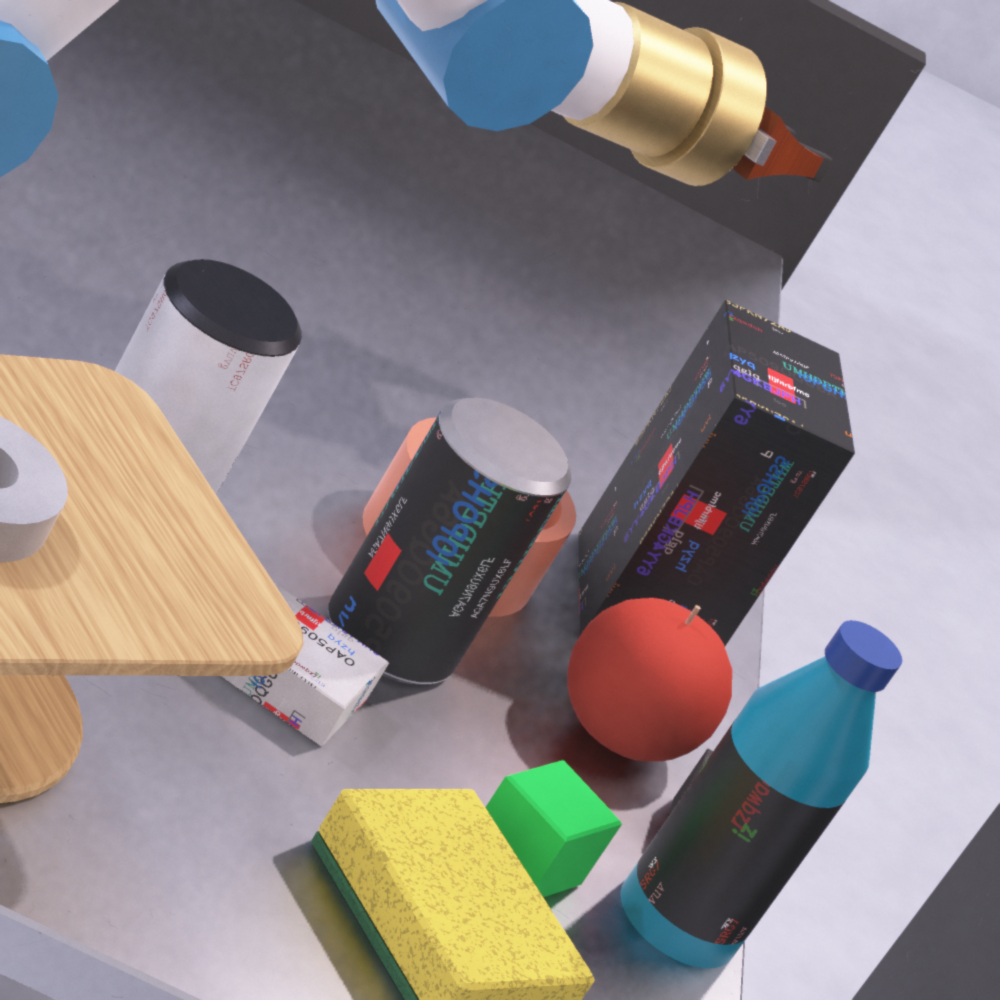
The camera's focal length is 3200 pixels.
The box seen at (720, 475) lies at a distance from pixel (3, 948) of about 0.46 metres.
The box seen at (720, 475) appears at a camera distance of 1.51 metres.
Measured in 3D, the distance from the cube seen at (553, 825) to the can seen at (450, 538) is 0.14 metres.
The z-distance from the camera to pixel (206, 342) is 1.37 metres.
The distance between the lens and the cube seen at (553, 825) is 1.35 metres.
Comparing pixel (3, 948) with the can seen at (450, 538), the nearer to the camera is pixel (3, 948).
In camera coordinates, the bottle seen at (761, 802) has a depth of 1.34 metres.
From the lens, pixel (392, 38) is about 2.01 metres away.
